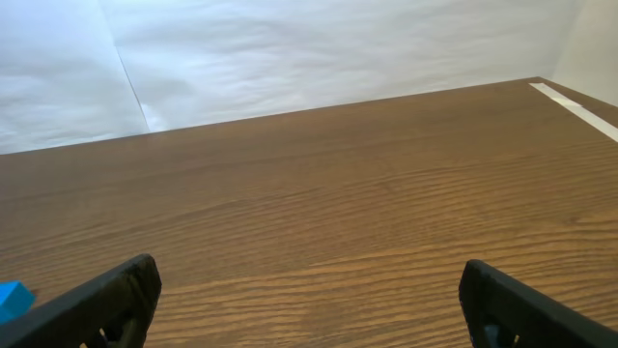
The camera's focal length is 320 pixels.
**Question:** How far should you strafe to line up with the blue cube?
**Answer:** That's 274 millimetres to the left.

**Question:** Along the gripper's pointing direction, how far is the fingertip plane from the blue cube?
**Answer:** Roughly 92 millimetres ahead of the tips.

